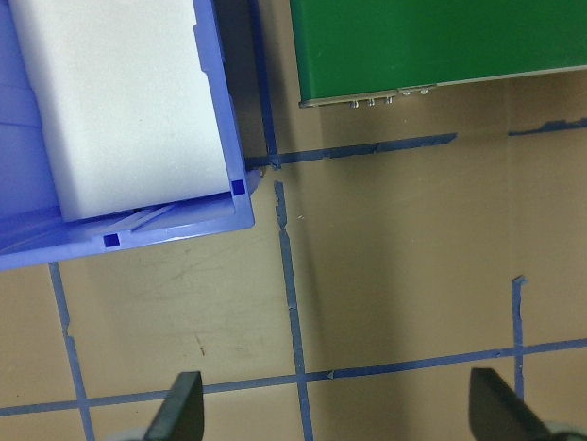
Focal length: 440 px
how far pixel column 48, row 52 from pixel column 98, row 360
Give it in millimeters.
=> 319 mm
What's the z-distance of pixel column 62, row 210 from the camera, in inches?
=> 16.3 in
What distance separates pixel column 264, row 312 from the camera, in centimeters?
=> 47.6 cm
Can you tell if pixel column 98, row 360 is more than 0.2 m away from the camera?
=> yes
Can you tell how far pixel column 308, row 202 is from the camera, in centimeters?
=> 45.5 cm
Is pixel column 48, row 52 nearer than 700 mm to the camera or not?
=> yes
